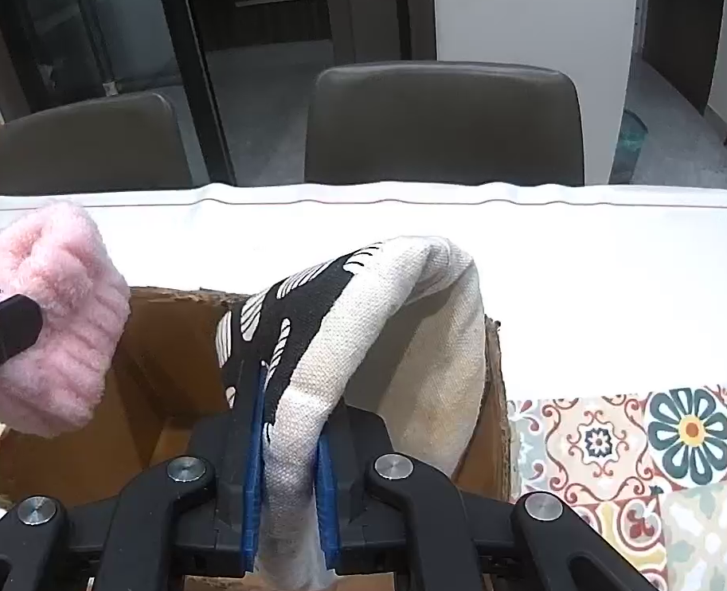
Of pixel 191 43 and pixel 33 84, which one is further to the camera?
pixel 33 84

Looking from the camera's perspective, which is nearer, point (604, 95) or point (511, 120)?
point (511, 120)

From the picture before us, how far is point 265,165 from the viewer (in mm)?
2029

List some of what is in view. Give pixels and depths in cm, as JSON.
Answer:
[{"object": "spotted mitt", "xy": [357, 324], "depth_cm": 10.4}]

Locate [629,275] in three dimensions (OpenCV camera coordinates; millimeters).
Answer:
(276, -14, 454)

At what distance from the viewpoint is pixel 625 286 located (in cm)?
44.4

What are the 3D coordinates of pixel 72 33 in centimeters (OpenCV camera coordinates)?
(-96.8, -88.5, 127.7)

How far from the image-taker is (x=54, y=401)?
5.95 inches

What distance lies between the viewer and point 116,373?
0.945ft

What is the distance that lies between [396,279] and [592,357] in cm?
34.7

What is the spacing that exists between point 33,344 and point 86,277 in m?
0.032

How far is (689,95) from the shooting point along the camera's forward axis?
2325mm

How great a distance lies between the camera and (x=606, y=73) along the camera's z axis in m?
1.200

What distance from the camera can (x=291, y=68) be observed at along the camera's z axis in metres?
2.823

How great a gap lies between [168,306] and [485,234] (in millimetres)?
354

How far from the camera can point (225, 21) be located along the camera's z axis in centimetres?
292.6

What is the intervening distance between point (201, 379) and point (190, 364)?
0.053ft

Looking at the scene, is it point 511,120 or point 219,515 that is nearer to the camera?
point 219,515
